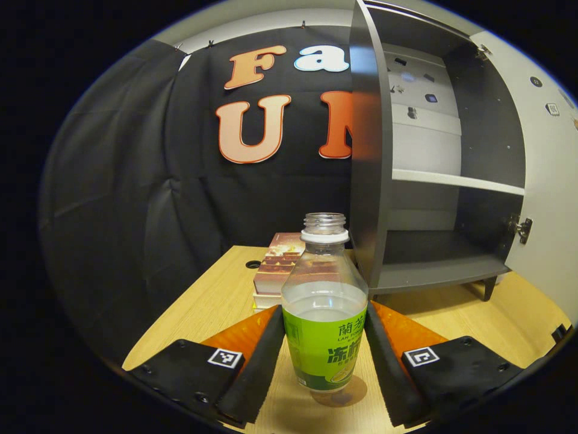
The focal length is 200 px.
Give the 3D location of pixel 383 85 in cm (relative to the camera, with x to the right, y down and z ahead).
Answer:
(11.9, -21.3, 18.5)

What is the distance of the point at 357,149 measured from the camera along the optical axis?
16.34 inches

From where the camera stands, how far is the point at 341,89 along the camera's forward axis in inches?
22.17

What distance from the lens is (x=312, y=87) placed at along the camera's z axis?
23.22 inches

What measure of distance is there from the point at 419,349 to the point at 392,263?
315 millimetres

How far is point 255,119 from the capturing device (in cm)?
68.3

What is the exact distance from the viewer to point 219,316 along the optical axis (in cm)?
38.3

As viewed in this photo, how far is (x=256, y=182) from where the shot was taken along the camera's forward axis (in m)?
0.77

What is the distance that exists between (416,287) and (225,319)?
409 mm

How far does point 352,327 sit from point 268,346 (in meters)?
0.06

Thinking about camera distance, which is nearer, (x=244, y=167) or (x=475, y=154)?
(x=475, y=154)

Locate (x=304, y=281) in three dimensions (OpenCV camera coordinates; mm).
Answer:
(9, 46, 116)

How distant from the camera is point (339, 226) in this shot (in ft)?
0.39

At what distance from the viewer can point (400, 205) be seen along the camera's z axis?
475mm

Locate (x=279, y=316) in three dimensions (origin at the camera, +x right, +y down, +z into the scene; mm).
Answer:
(-10, 81, 124)

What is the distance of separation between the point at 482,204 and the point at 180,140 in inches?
46.52

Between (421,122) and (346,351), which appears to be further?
(421,122)

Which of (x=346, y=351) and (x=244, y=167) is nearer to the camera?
(x=346, y=351)

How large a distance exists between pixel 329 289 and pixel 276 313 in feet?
0.16

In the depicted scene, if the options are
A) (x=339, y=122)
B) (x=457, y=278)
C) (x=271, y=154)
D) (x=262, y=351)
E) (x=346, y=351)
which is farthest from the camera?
(x=271, y=154)

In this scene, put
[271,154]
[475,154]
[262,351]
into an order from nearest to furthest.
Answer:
[262,351] < [475,154] < [271,154]

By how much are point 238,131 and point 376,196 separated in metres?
0.68

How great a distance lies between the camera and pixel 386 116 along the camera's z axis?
0.663 ft
